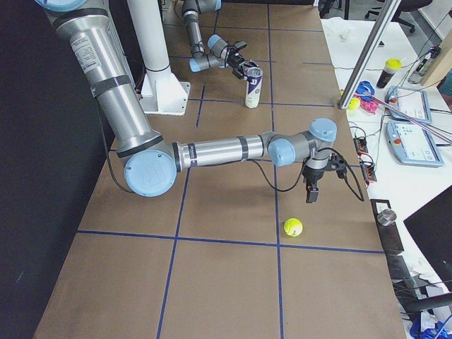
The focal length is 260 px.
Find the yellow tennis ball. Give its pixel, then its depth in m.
(293, 227), 0.986 m
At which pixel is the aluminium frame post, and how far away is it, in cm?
(386, 11), 102.4 cm
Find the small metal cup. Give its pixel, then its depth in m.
(387, 217), 1.082 m
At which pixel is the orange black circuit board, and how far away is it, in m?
(360, 143), 1.380 m
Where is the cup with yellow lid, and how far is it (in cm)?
(391, 65), 156.2 cm
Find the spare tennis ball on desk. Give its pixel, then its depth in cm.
(354, 103), 154.5 cm
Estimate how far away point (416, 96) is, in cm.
175.4
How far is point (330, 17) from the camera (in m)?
2.187
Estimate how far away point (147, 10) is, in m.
1.050
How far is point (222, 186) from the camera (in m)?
1.156
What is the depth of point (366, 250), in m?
0.993
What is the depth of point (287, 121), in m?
1.385
